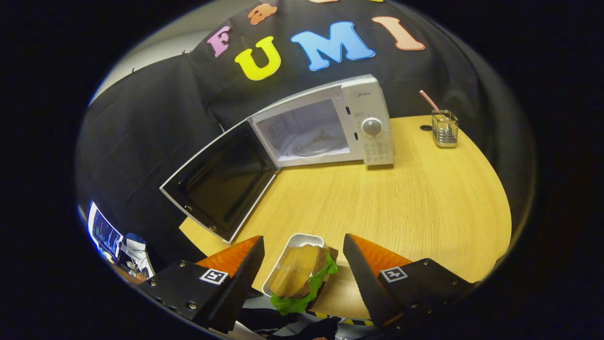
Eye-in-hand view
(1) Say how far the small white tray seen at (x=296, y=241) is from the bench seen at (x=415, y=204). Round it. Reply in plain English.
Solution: About 25 cm apart.
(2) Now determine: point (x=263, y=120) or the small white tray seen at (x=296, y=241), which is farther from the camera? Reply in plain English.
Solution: Point (x=263, y=120).
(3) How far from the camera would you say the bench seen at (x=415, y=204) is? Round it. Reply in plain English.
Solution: 24 cm.
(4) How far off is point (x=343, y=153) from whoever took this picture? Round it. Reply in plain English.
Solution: The depth is 43 cm.
